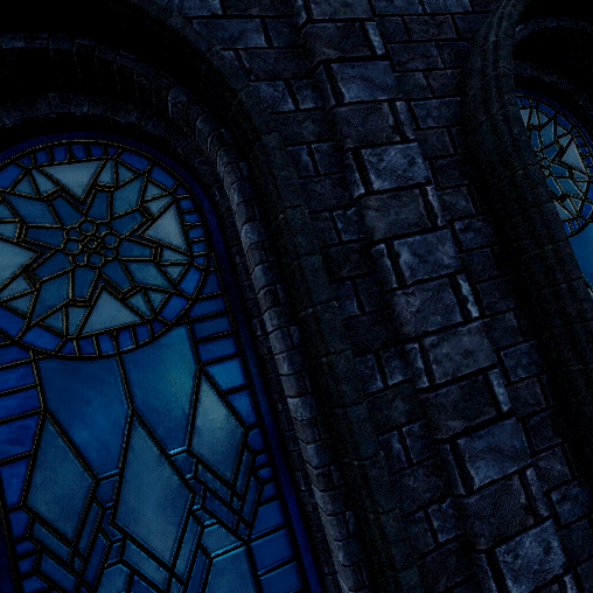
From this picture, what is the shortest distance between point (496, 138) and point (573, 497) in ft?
6.11

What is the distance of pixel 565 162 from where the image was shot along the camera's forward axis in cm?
283

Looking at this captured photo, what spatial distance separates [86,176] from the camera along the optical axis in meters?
2.03

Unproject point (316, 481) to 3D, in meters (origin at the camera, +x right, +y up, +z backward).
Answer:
(0.09, -0.77, -1.52)

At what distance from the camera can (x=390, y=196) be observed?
6.10 ft

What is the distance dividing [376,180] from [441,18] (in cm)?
128

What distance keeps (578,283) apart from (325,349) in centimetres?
129

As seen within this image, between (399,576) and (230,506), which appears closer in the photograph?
(399,576)

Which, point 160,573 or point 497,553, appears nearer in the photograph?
point 497,553

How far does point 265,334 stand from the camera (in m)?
1.93

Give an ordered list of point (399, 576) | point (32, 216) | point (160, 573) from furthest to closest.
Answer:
1. point (32, 216)
2. point (160, 573)
3. point (399, 576)

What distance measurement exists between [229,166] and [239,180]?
8 cm

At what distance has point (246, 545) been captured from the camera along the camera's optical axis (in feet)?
5.84

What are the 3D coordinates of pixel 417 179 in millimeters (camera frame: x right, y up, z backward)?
(621, 594, -1919)

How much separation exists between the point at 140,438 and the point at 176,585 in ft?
2.26

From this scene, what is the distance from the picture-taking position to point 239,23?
1979 mm

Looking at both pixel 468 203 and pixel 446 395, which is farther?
pixel 468 203

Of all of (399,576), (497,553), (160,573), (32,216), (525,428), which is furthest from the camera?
(32,216)

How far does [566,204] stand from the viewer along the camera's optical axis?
274 cm

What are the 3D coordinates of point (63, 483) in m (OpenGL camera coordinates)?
(-1.05, -0.85, -1.69)

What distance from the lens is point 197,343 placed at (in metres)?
1.95

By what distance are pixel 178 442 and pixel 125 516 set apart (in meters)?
0.38

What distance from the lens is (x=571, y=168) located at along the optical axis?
2832 mm
